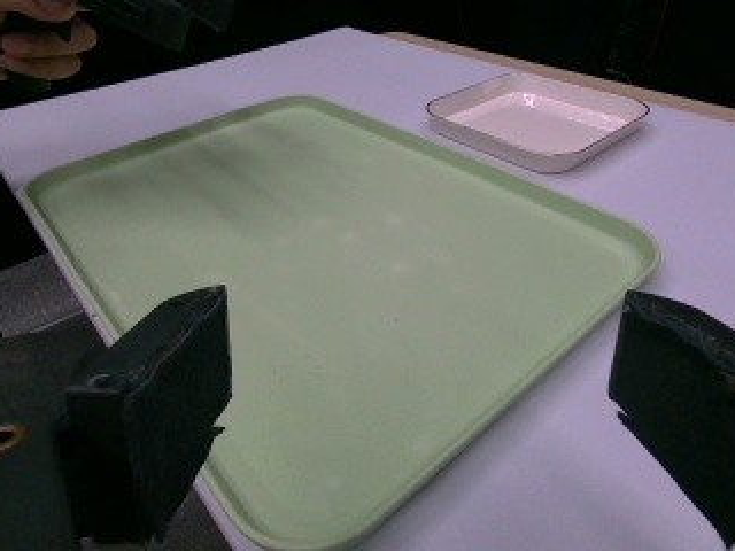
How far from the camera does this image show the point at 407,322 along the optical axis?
10.05 inches

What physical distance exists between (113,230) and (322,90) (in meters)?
0.287

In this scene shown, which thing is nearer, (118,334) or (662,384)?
(662,384)

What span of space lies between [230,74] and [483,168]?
0.377 meters

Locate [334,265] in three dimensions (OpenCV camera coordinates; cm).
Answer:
(-1.9, -0.6, 29.5)

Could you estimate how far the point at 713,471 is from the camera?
7.1cm

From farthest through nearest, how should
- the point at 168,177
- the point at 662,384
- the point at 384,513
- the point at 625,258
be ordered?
1. the point at 168,177
2. the point at 625,258
3. the point at 384,513
4. the point at 662,384

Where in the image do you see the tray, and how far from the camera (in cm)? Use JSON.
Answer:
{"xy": [345, 265], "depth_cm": 29.4}

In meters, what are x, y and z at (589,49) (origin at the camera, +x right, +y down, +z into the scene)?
(0.771, -0.787, 1.719)

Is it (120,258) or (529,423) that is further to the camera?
(120,258)

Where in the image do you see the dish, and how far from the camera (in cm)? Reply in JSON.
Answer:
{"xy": [538, 118], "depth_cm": 45.5}

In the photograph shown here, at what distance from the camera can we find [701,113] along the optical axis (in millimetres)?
497

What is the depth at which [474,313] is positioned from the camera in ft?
0.850

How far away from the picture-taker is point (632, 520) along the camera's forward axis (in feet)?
0.584

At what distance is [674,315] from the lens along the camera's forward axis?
82mm

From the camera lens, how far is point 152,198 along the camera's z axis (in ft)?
1.202

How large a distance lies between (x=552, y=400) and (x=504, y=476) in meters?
0.044

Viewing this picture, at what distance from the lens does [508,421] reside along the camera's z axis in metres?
0.211

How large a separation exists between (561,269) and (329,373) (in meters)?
0.146
